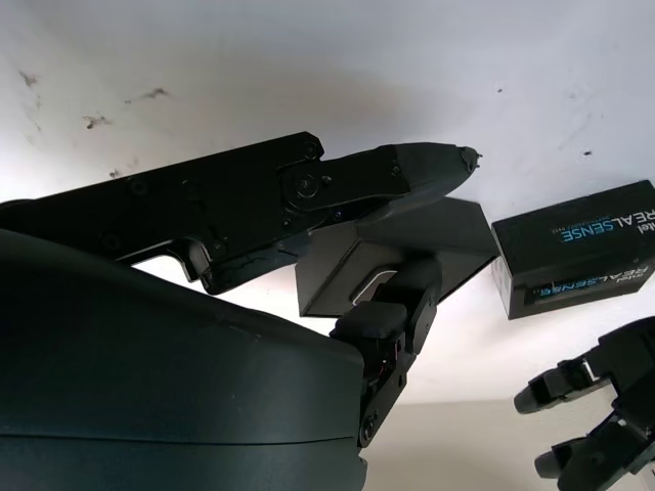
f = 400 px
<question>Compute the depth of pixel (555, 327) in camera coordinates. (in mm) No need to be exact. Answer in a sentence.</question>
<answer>I'd say 483 mm.</answer>
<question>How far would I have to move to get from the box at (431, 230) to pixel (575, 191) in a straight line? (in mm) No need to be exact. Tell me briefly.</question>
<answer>Looks like 102 mm.</answer>
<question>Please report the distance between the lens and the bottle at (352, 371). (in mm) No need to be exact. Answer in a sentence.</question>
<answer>I don't see any bottle in this image.</answer>
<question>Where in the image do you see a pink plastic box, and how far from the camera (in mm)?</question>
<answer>I'd need a view that shows the pink plastic box, and this one doesn't.</answer>
